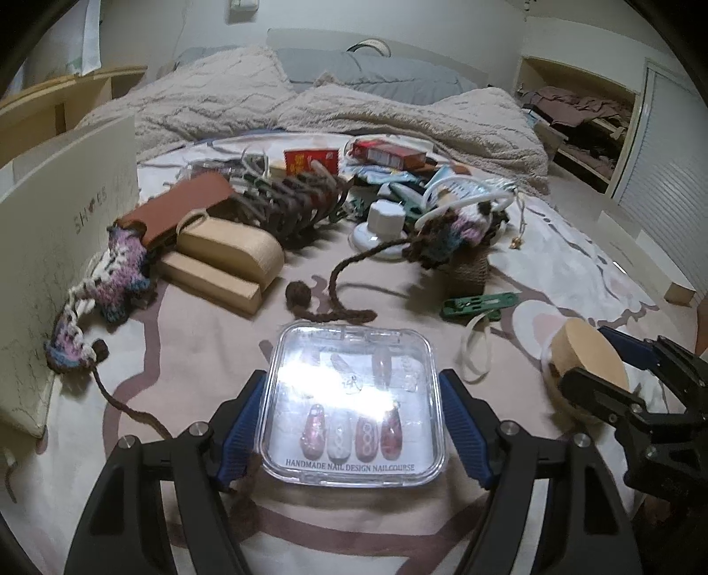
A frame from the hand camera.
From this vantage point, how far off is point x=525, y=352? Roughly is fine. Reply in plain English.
Measured from the camera, point x=525, y=352 is 16cm away.
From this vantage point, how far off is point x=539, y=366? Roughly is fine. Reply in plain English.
Measured from the camera, point x=539, y=366 is 15cm away.
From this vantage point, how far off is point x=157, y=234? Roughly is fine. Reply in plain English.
Measured from the camera, point x=157, y=234 is 15cm away.
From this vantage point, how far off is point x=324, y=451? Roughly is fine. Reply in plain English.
Measured from the camera, point x=324, y=451 is 9cm away.
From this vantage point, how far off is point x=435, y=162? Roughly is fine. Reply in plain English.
Measured from the camera, point x=435, y=162 is 39cm away.
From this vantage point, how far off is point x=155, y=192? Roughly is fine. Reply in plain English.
Measured from the camera, point x=155, y=192 is 27cm away.
